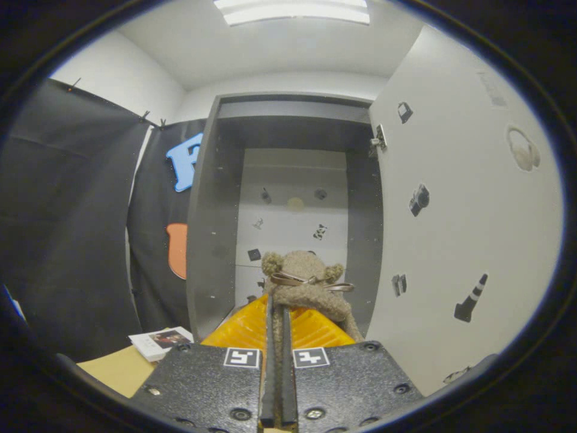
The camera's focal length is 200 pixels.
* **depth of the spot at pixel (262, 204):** 24.0 inches.
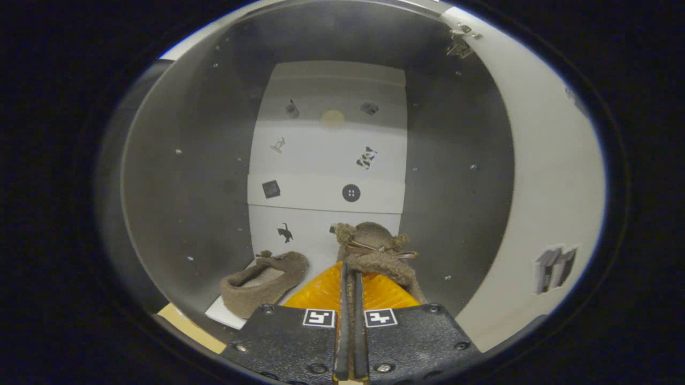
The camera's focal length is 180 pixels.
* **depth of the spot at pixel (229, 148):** 9.8 inches.
